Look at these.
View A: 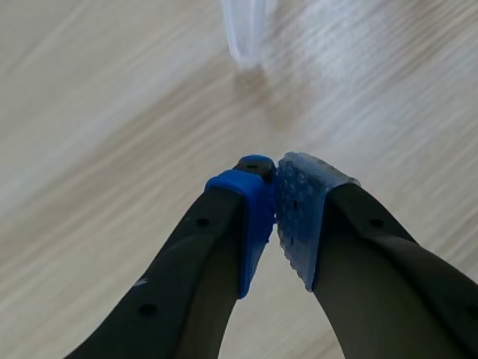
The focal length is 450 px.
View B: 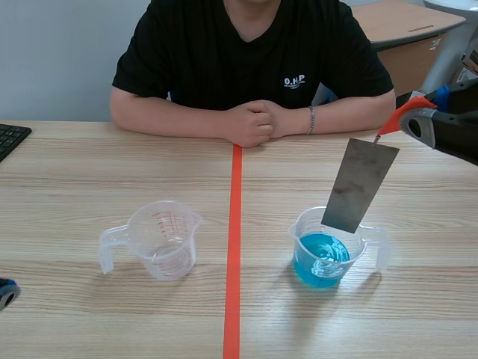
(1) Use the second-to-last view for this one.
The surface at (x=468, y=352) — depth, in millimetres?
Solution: About 62 millimeters
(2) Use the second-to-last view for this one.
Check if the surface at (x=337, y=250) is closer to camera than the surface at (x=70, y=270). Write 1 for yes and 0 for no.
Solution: 1
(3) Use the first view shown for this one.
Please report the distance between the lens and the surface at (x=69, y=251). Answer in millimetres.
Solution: About 233 millimeters
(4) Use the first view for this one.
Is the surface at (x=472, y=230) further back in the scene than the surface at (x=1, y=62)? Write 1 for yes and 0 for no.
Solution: 0
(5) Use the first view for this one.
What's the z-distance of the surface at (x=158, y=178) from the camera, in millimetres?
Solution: About 235 millimeters
